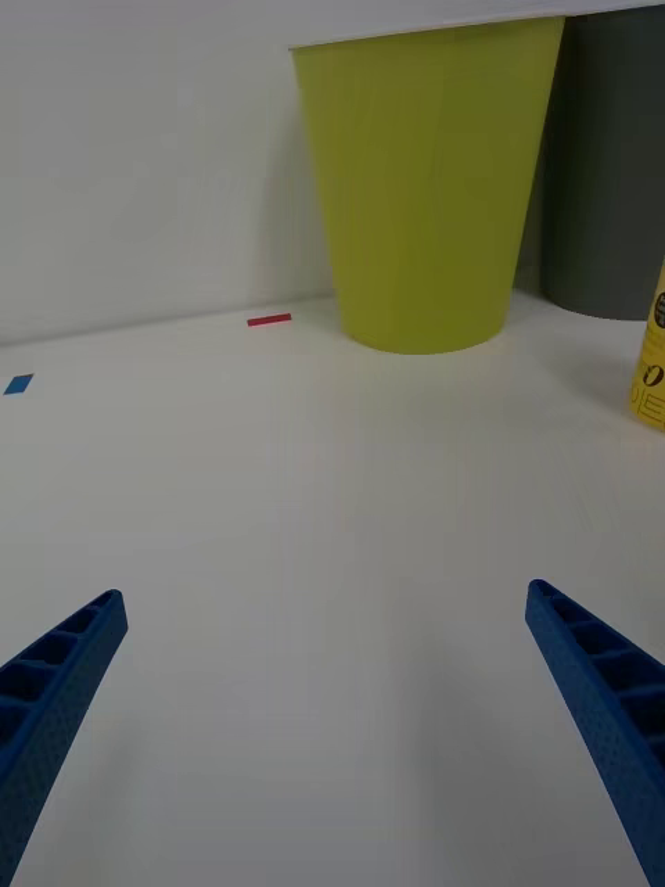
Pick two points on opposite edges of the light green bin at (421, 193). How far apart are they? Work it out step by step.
True size ≈ 23.1 cm
Opposite edges: (427, 30), (471, 345)
Size in the image = √((471 − 427)² + (345 − 30)²) = 318 px
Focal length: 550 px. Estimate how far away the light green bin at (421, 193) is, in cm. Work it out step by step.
Depth = focal length × true size / size in the image = 550 × 23.1 / 318 = 40.0 cm
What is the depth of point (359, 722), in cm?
21.0
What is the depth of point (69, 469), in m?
0.39
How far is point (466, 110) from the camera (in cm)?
35.4
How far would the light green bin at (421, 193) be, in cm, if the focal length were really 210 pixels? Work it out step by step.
Depth = focal length × true size / size in the image = 210 × 23.1 / 318 = 15.3 cm
